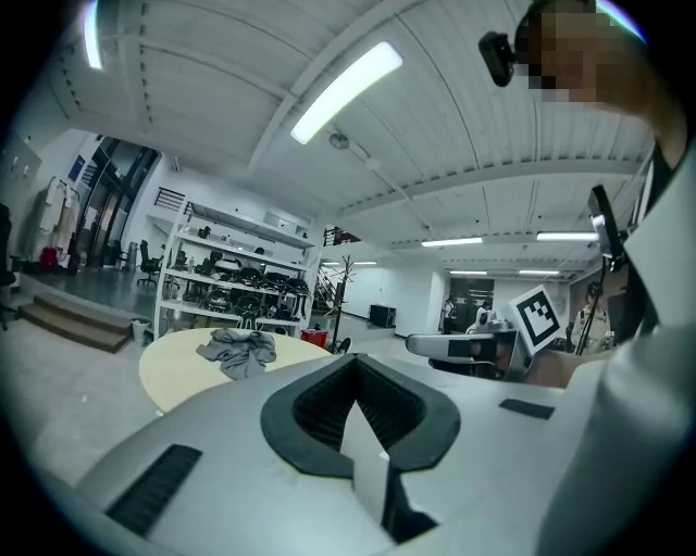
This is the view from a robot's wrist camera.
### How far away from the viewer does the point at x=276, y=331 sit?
Seen from the camera, the point at x=276, y=331 lies at a depth of 7.7 feet.

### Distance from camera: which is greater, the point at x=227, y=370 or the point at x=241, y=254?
Between the point at x=227, y=370 and the point at x=241, y=254, the object deeper in the scene is the point at x=241, y=254.

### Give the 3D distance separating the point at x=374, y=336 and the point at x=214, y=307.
The Euclidean distance from the point at x=374, y=336 to the point at x=214, y=307 measures 13.7 feet.

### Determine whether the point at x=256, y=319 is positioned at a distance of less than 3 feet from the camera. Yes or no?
no

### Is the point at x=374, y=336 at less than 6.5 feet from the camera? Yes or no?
no

